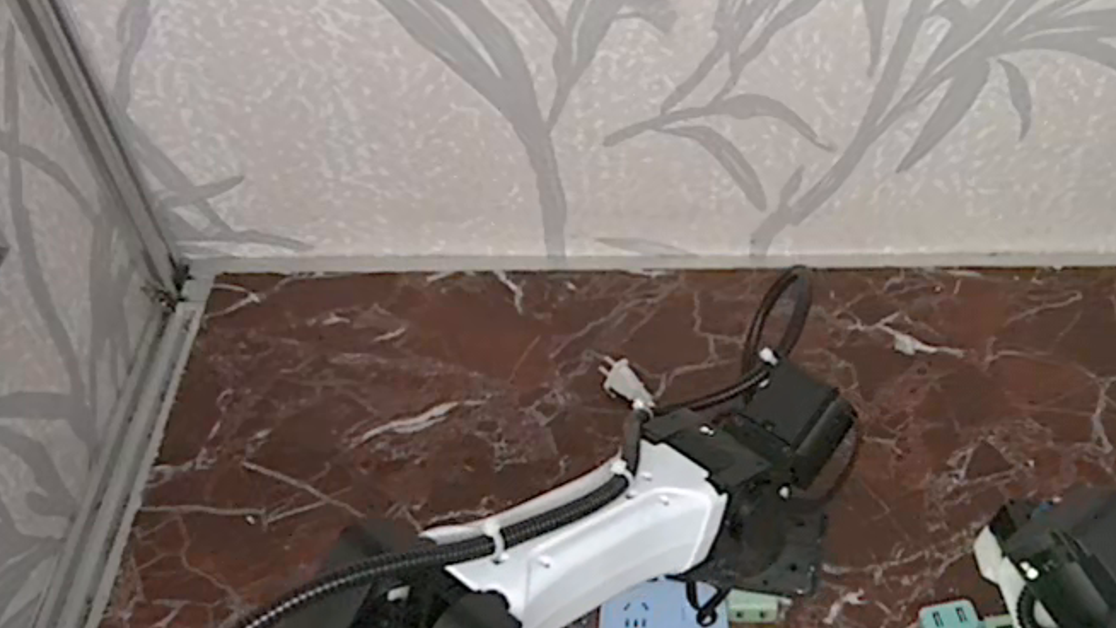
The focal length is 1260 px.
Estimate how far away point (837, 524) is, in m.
1.057
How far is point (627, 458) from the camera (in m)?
0.669
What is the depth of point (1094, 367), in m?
1.166
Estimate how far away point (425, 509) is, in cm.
106.5
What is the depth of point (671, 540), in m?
0.660
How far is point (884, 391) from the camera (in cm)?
115.1
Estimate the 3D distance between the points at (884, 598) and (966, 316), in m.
0.327
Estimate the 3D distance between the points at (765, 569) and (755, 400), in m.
0.147
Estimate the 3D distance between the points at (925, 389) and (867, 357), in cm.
6.3
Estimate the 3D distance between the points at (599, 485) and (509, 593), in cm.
10.2
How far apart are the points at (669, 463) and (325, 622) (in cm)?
21.1
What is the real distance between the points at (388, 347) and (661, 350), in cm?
25.8
